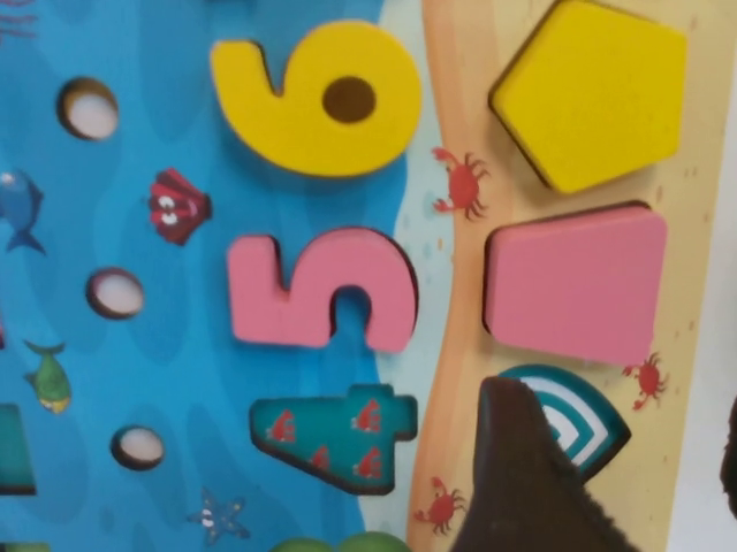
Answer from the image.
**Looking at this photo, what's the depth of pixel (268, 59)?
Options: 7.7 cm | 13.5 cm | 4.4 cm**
13.5 cm

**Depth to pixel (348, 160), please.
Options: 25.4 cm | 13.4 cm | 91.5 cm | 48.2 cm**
13.4 cm

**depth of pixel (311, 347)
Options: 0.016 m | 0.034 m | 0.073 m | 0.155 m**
0.155 m

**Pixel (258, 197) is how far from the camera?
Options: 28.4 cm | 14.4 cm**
14.4 cm

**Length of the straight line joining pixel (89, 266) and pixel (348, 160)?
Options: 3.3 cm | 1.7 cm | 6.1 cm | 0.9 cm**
6.1 cm

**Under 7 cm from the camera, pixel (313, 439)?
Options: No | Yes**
No

